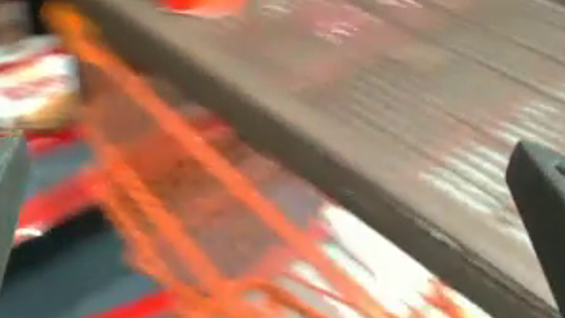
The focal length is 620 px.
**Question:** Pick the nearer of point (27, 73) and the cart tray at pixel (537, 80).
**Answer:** The cart tray at pixel (537, 80).

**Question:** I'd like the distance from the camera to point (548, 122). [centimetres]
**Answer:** Roughly 45.3 cm.

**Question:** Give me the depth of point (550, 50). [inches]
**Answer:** Roughly 20.1 in.

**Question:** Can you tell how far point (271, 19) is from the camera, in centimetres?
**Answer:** Roughly 52.5 cm.

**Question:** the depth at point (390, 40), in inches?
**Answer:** Roughly 20.3 in.

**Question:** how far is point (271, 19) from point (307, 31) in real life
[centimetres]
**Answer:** Roughly 3.3 cm.

